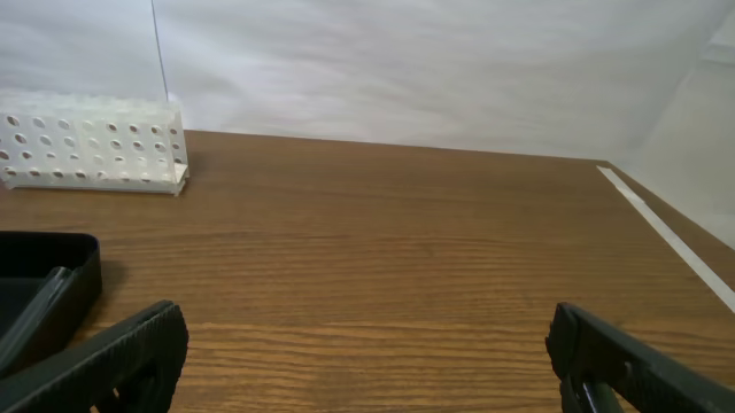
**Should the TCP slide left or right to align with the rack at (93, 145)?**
left

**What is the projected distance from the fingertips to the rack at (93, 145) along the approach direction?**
28.3 cm

